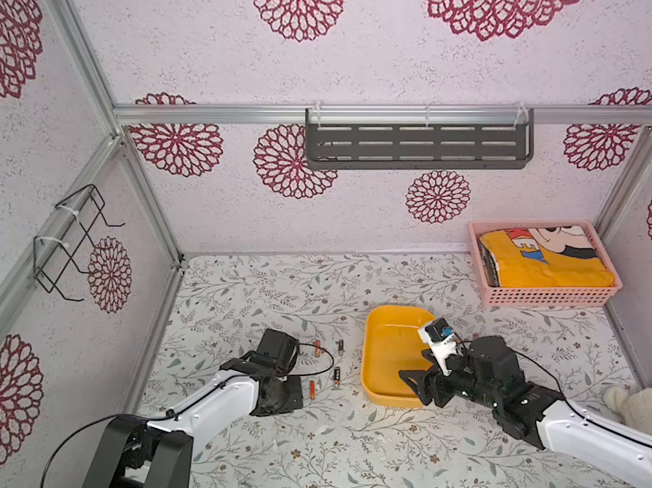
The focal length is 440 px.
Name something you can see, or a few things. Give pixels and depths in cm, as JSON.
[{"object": "pink perforated plastic basket", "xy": [520, 263], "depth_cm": 108.7}, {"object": "yellow cartoon towel", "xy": [547, 256], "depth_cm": 113.5}]
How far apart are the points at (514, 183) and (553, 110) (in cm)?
21.3
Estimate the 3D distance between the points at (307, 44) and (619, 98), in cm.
68.1
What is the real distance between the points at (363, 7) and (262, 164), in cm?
41.3
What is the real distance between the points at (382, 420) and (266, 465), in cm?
25.2
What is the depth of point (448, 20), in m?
0.83
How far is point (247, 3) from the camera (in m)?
0.80
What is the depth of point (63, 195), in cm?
82.0
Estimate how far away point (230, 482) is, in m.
0.85
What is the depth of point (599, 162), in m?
1.09
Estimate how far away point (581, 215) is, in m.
1.20
